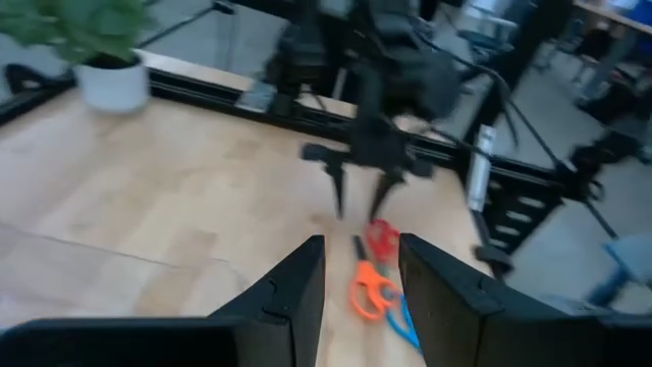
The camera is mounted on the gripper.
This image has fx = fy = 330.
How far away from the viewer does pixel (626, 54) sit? 360 cm
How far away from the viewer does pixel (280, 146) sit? 58 cm
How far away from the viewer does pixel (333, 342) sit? 34 cm
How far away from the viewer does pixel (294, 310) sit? 6 cm
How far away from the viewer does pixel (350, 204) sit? 51 cm
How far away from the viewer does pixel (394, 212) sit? 52 cm
